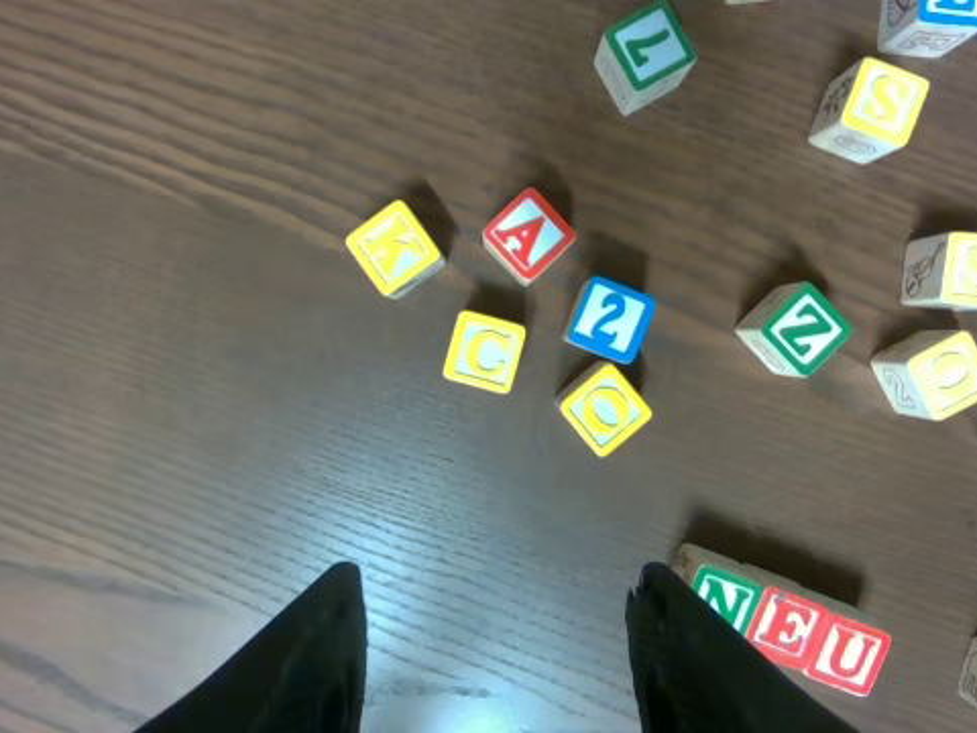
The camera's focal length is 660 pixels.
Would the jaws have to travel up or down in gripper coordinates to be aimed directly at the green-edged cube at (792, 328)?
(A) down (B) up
A
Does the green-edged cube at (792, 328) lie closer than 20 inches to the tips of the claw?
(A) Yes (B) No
A
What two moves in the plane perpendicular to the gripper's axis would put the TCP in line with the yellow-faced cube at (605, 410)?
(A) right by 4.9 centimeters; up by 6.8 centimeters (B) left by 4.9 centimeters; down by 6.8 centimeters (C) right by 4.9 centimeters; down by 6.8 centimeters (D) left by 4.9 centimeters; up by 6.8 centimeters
C
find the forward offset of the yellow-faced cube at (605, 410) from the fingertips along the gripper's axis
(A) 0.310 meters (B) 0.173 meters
B
